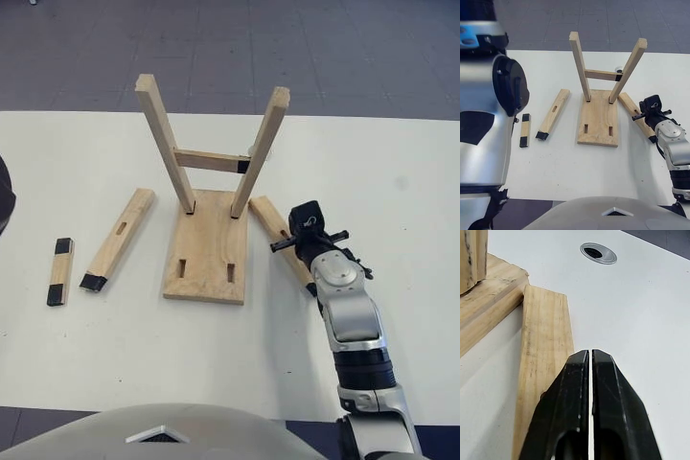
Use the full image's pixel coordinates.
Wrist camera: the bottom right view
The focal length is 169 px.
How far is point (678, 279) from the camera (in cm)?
34.2
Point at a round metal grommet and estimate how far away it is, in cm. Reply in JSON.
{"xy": [598, 253], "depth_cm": 32.3}
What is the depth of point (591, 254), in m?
0.311
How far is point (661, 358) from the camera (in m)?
0.206
